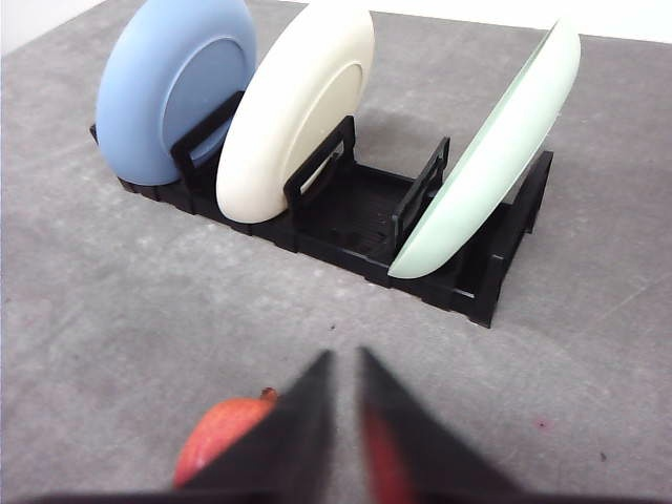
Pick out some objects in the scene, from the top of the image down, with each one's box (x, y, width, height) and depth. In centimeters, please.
blue plate: [96, 0, 160, 185], 37.0 cm
cream plate: [216, 0, 158, 224], 31.5 cm
light green plate: [388, 20, 193, 258], 24.1 cm
black dish rack: [120, 91, 433, 237], 44.4 cm

